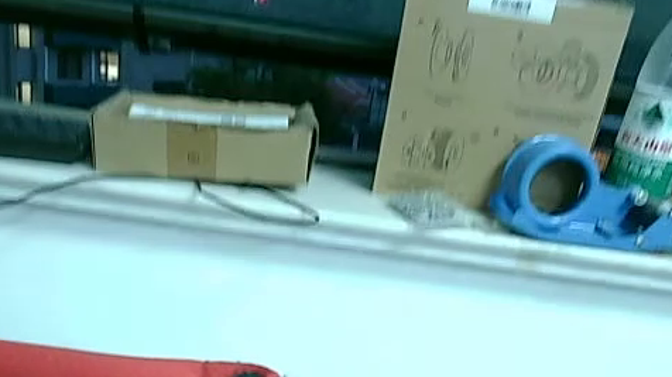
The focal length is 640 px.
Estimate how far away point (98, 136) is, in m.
0.559
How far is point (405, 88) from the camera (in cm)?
56.6
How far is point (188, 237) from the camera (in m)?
0.571
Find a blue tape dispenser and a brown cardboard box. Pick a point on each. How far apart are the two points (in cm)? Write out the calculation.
Blue tape dispenser: pixel (582, 194), depth ≈ 55.5 cm
Brown cardboard box: pixel (202, 134), depth ≈ 55.9 cm
Gap in the image plane ≈ 33.3 cm
Depth gap = 55.9 − 55.5 = 0.4 cm
Distance = √(gap in the image plane² + depth gap²) = √(33.3² + 0.4²) = 33.3 cm
